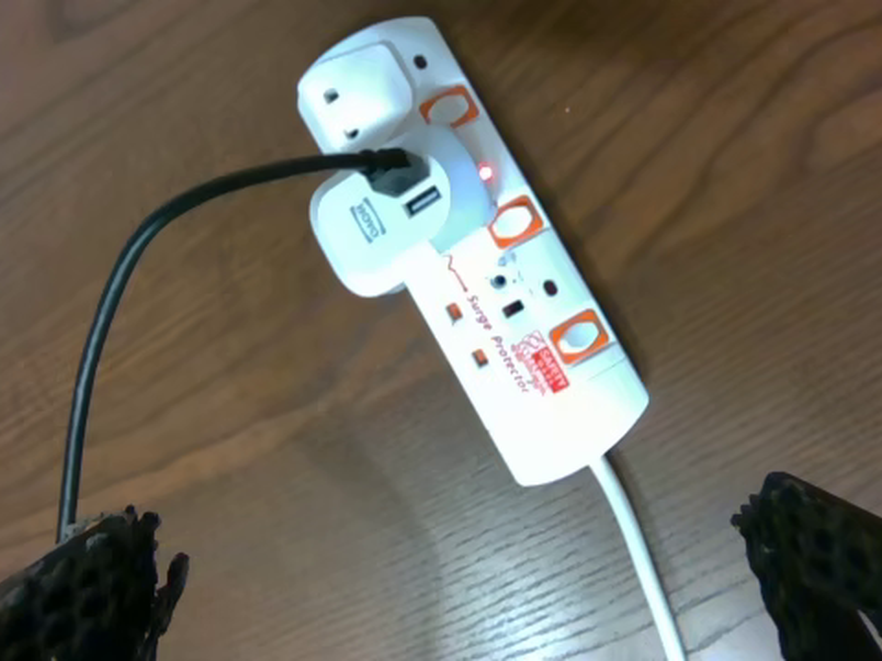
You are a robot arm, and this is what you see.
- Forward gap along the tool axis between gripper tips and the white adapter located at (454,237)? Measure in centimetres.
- Roughly 14.4 cm.
